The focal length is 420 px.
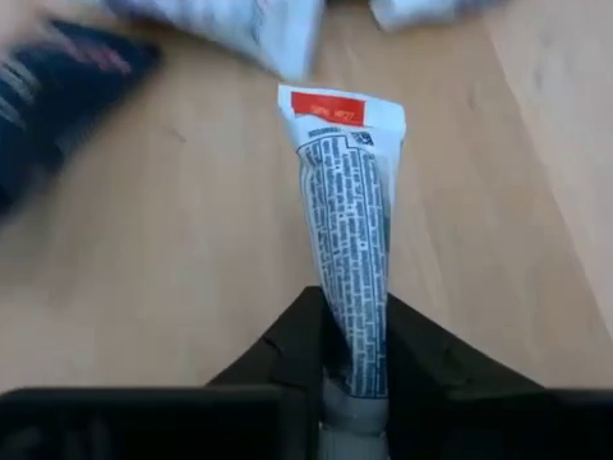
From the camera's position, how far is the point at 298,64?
0.16 meters

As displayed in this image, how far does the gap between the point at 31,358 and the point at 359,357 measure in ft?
0.30

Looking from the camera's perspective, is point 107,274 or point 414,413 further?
point 107,274

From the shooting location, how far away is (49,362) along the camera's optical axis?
0.11 meters

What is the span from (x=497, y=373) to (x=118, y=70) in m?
0.14

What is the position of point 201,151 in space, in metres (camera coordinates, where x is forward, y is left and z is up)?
(0.144, 0.037, 0.027)

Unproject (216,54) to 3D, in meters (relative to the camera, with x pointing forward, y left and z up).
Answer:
(0.162, 0.035, 0.069)

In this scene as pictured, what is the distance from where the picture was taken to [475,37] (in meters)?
0.17

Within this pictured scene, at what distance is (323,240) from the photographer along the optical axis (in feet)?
0.30

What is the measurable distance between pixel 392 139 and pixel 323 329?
4.8 cm

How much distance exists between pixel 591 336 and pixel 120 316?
0.14 meters

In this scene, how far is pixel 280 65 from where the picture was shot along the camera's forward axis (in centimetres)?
15.5

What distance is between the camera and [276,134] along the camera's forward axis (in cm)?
14.8

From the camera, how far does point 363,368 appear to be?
8.4cm

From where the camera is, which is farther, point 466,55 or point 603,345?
point 466,55

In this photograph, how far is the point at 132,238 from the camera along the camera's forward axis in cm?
12.9

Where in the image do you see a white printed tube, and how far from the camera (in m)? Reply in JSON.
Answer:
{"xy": [344, 192], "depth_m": 0.092}

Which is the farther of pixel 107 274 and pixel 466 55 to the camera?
pixel 466 55
